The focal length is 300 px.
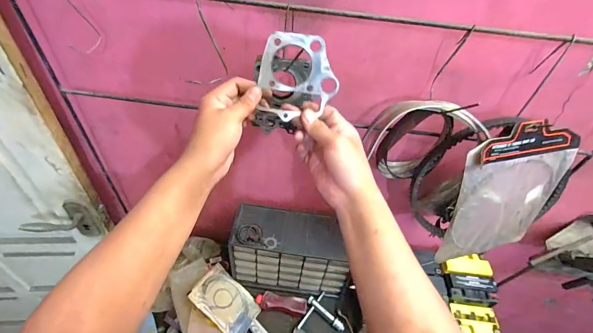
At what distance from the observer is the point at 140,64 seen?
52.3cm

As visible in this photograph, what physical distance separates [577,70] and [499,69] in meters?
0.120

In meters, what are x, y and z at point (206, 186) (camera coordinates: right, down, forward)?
(-0.105, 0.023, 0.347)

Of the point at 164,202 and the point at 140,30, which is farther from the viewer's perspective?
the point at 140,30

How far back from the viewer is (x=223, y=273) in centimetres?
77.7

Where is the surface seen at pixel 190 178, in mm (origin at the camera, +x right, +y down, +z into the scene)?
(-117, 14, 327)

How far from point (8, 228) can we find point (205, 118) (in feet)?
2.908

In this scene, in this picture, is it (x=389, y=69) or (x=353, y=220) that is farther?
(x=389, y=69)

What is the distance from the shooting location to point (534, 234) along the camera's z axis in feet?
2.656

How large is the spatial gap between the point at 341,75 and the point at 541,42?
0.995 ft

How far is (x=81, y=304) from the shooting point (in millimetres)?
274

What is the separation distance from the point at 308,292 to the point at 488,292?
43.9cm

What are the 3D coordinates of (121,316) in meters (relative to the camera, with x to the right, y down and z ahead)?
(-0.172, 0.148, 0.291)

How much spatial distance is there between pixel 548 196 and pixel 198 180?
23.39 inches

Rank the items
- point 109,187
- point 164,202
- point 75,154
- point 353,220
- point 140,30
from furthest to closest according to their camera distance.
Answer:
point 109,187, point 75,154, point 140,30, point 353,220, point 164,202

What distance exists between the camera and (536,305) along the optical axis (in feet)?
3.320

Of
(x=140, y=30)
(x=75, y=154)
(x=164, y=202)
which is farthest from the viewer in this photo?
(x=75, y=154)

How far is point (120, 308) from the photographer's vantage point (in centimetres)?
29.0

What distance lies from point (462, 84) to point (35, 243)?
1.185 m

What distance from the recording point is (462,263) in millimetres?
792

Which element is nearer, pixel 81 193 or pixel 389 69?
pixel 389 69

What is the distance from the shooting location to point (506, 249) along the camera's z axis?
0.858 m

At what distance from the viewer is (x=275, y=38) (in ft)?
1.190
